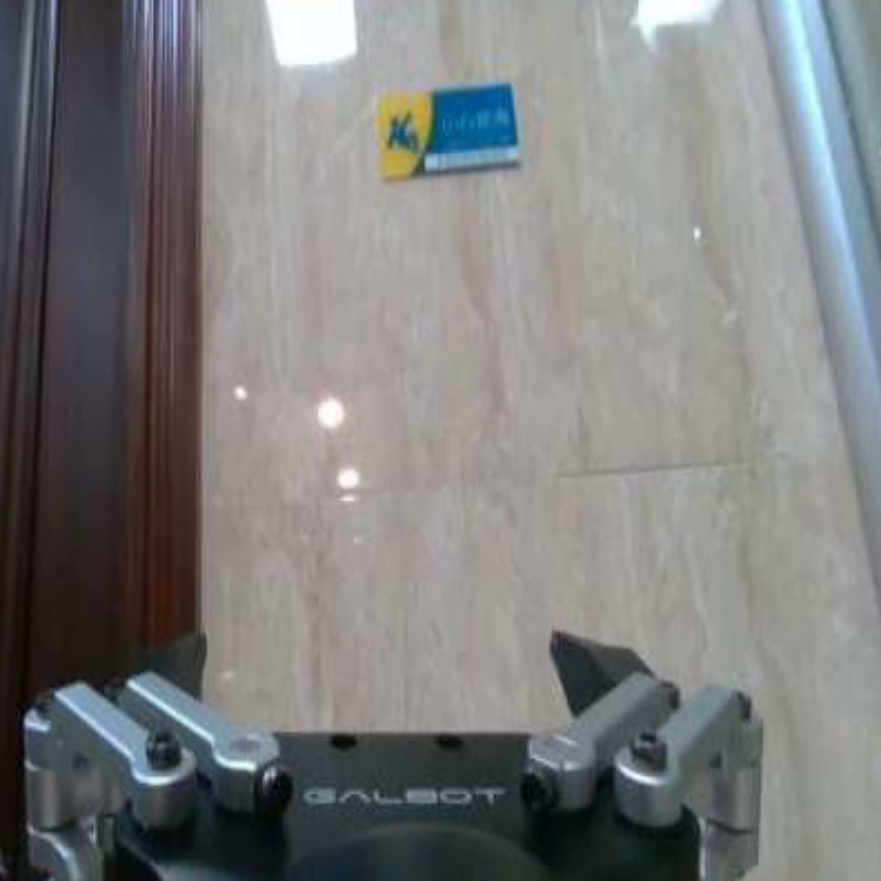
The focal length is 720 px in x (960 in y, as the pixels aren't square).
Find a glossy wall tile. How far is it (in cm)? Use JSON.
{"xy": [517, 403], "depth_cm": 66.6}
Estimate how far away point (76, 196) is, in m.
0.730
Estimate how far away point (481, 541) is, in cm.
64.1
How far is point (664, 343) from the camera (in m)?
0.669
